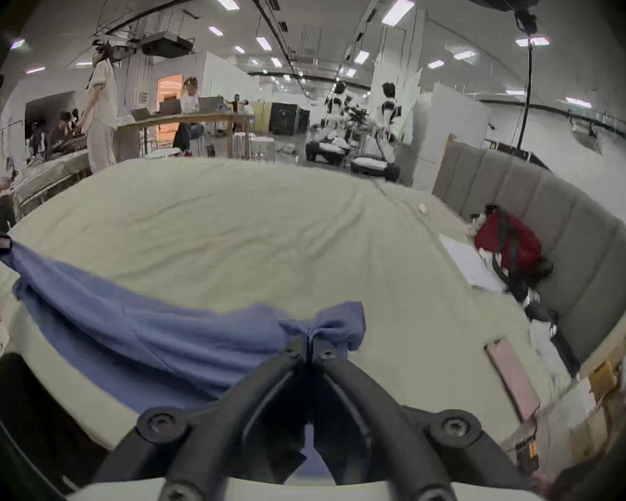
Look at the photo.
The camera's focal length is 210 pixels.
Input: Which is closer to the camera if you compare the point at column 407, row 158 and the point at column 185, row 290?
A: the point at column 407, row 158
B: the point at column 185, row 290
Output: B: the point at column 185, row 290
Input: I need the actual distance from the point at column 185, row 290 to the point at column 317, row 157, not the on-screen one.
A: 3.618m
B: 6.619m
C: 1.978m
Output: A: 3.618m
Input: Can you tell me whether the point at column 317, row 157 or the point at column 219, row 164 is closer to the camera?
A: the point at column 219, row 164
B: the point at column 317, row 157
Output: A: the point at column 219, row 164
Input: i need the depth for the point at column 354, row 141
A: 2.039m
B: 3.773m
C: 6.981m
Output: B: 3.773m
